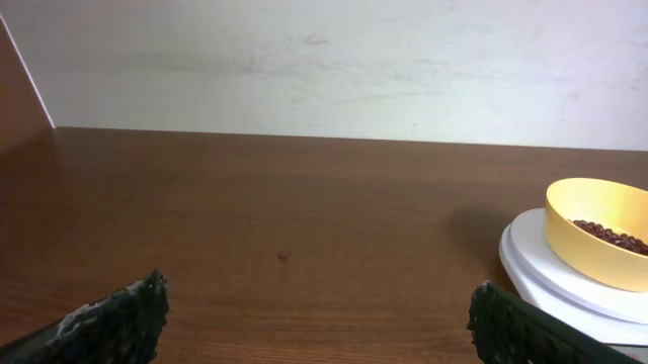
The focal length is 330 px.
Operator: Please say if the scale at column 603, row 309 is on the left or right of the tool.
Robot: Easy: right.
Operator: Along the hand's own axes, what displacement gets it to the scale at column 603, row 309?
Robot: In the end effector's own frame, reaching the scale at column 603, row 309 takes a move of 225 mm right, 135 mm down and 120 mm forward.
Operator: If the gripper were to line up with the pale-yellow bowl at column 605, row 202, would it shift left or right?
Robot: Right, I think.
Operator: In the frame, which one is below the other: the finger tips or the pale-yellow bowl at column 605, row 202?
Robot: The finger tips appear below the pale-yellow bowl at column 605, row 202 in the frame.
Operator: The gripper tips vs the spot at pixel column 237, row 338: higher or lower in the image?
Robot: In the image, the gripper tips appear higher than the spot at pixel column 237, row 338.
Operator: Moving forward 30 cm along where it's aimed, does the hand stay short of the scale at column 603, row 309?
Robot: No.
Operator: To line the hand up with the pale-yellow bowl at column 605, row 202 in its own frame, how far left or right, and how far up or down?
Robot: The gripper should go 283 mm right and 90 mm down.
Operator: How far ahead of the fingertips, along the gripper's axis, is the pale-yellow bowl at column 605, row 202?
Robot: 215 mm ahead.
